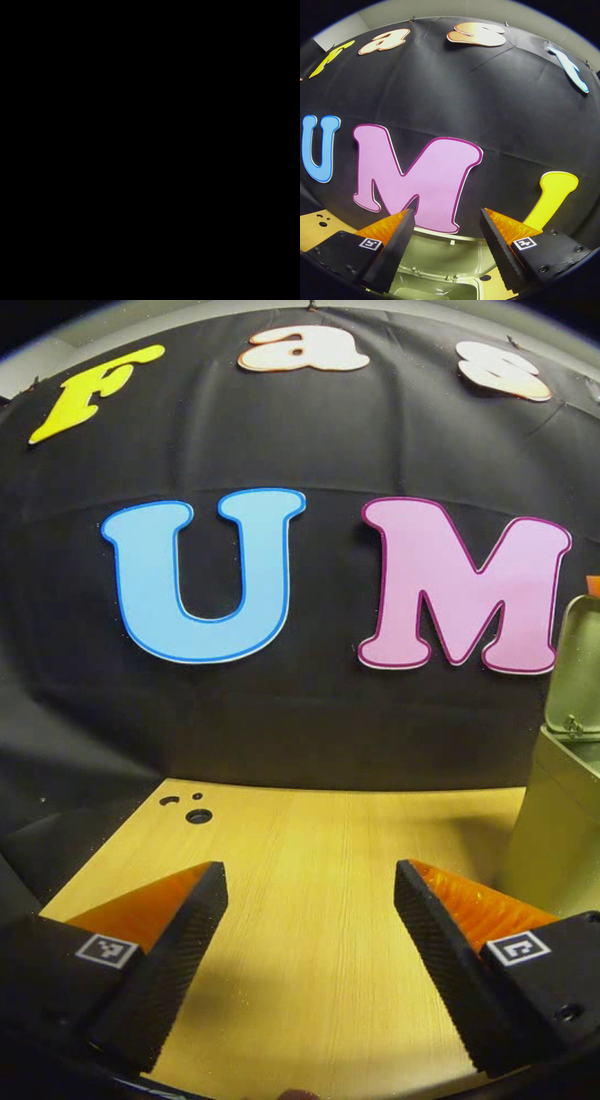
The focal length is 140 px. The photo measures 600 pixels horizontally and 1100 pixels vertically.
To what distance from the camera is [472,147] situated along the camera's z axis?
0.276 m

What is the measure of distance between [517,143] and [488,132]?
0.235 ft

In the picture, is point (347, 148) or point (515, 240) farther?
point (347, 148)

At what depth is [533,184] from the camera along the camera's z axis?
0.869ft

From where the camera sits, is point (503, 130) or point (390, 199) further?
point (390, 199)

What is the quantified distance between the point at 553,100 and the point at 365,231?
0.456 m

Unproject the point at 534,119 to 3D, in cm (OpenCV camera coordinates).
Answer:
(19.9, -8.5, 26.3)

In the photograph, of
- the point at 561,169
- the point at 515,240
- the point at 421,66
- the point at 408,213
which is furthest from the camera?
the point at 421,66

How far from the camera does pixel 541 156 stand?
261 mm

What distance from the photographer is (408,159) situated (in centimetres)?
29.2

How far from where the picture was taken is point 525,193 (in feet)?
0.881

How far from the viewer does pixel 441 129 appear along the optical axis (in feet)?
0.937

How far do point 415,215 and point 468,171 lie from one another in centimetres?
19.3

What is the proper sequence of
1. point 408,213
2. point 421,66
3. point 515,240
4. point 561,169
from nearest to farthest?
point 515,240, point 408,213, point 561,169, point 421,66

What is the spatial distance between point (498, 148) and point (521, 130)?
73 millimetres

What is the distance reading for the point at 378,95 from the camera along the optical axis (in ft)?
0.978

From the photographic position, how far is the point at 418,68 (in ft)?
0.950

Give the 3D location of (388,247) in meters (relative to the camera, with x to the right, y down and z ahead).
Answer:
(-0.041, 0.074, 0.059)

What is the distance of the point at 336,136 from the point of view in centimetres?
31.0

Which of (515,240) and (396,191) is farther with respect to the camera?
(396,191)

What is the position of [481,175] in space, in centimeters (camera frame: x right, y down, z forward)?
(6.9, 6.3, 27.9)

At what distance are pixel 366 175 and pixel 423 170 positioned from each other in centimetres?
17.2

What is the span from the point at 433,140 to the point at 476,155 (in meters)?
0.098
